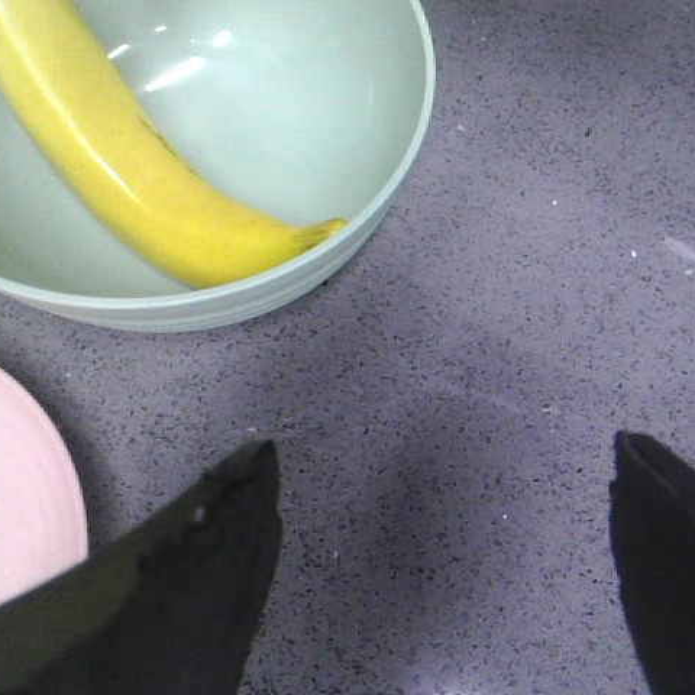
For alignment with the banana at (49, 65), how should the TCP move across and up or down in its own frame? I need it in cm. Left by 13.8 cm, then up by 6.6 cm.
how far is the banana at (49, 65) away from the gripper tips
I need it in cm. 23.4 cm.
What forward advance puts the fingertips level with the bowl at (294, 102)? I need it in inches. 10.0 in.
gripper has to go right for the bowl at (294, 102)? No.
